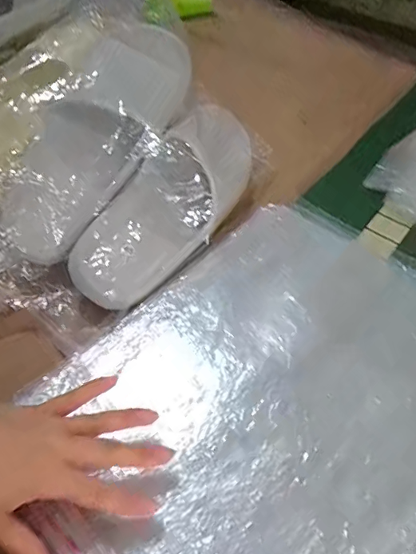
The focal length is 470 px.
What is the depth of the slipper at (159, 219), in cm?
49.9
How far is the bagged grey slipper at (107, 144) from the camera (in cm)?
47.0
